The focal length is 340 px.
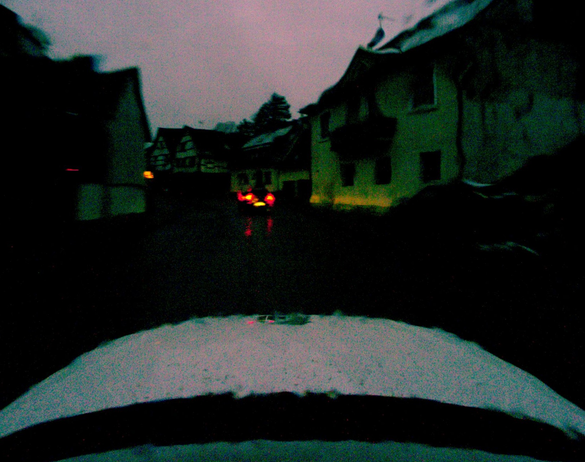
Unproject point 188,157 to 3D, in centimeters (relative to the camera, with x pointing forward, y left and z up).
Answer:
(4337, 1366, 950)

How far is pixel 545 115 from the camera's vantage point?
13.2m

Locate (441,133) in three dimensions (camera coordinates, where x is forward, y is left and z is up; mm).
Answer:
(12955, -5722, 3677)

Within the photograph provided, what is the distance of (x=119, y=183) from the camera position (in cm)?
1122

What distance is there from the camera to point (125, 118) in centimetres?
1129

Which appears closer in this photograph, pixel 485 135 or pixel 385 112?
pixel 485 135

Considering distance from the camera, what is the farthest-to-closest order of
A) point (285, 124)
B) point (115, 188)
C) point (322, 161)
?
point (285, 124) > point (322, 161) > point (115, 188)

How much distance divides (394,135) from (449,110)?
307 centimetres

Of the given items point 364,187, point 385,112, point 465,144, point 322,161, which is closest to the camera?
point 465,144

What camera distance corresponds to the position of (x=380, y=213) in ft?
54.2

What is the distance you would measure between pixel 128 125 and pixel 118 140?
107cm

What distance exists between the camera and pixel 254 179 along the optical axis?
1523 inches

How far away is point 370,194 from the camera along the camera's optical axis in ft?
56.6

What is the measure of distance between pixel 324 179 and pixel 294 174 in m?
12.0

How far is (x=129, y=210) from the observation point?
12.4 meters

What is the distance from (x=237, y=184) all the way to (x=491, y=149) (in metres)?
33.0

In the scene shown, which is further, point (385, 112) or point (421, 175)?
point (385, 112)

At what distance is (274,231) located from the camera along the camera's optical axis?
38.8ft

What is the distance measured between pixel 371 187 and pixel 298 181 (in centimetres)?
1636

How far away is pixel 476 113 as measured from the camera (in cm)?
1193

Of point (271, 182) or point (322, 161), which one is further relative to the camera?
point (271, 182)

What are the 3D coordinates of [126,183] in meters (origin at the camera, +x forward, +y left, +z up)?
(11.91, 5.97, 1.65)

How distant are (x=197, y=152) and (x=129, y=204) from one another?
31278 millimetres
